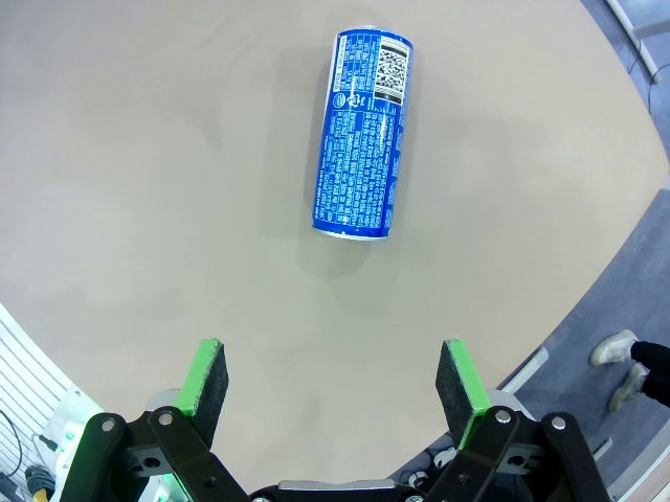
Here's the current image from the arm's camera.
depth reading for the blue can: 0.207 m
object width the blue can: 0.049 m
